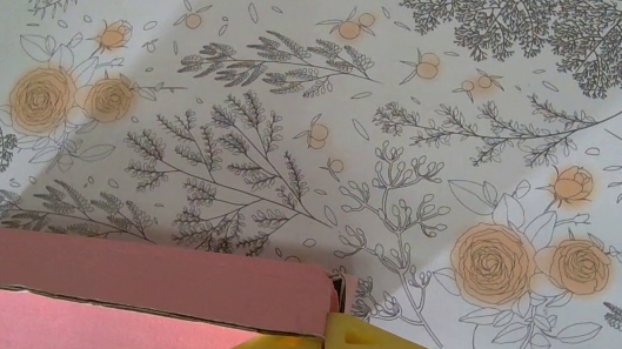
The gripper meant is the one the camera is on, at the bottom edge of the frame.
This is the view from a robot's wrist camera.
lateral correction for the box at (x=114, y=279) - left 4.0 centimeters
